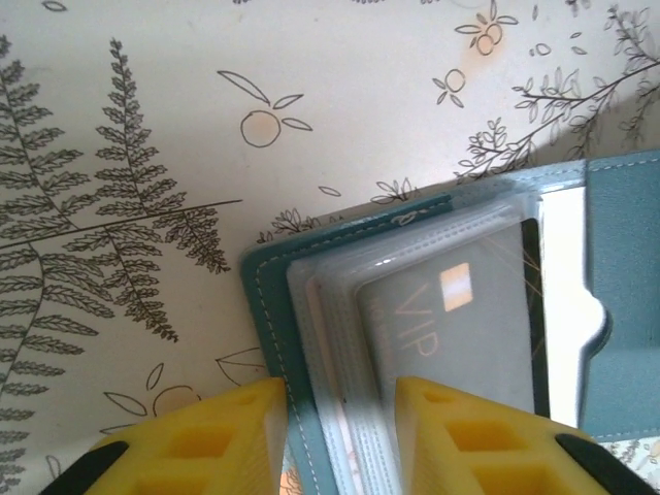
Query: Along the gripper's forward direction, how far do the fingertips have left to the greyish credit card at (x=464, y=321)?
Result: 15 millimeters
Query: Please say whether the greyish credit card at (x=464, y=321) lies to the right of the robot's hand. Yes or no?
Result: yes
